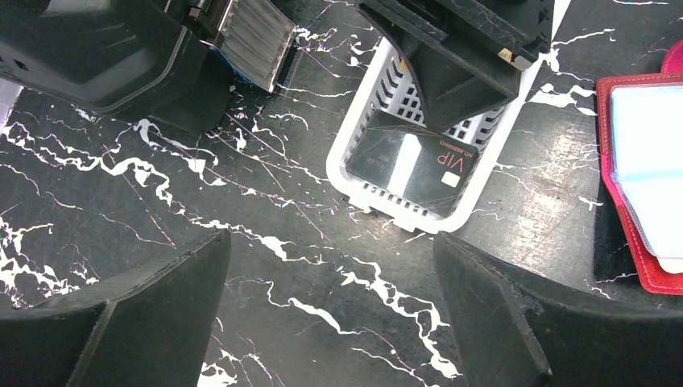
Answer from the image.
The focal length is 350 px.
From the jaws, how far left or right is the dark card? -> Right: 59 millimeters.
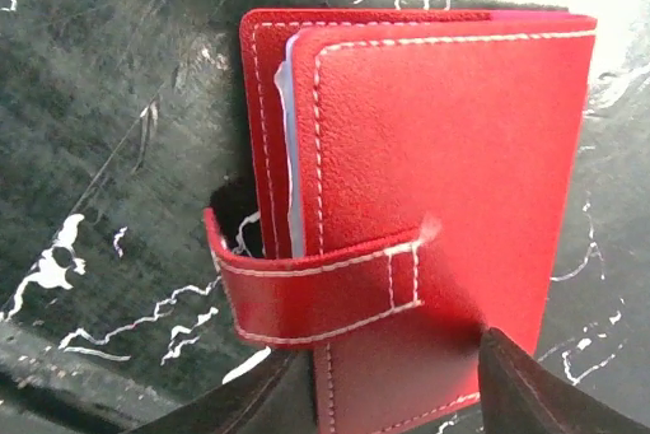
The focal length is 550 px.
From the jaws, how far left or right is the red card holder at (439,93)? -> Right: 9 millimeters.
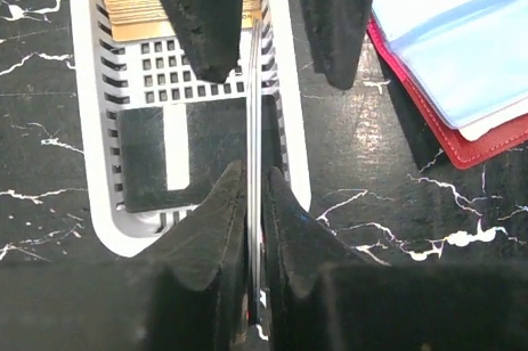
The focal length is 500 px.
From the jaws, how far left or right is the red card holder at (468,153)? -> Right: 109 millimeters.
